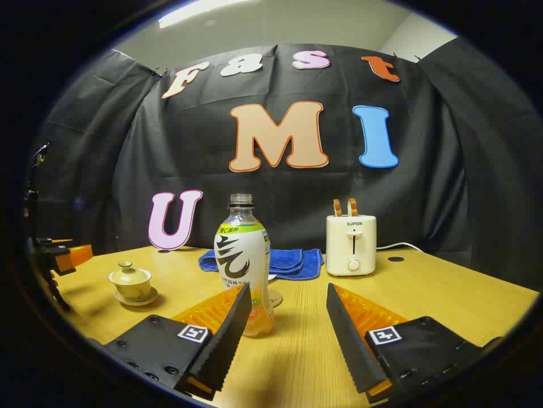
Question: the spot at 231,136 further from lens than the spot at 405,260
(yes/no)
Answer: Yes.

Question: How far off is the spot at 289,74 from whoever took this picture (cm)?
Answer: 67.2

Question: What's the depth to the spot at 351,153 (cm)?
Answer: 59.6

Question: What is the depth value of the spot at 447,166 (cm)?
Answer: 44.1

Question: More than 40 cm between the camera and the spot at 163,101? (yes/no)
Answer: Yes.

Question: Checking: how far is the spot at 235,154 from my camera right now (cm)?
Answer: 70.3

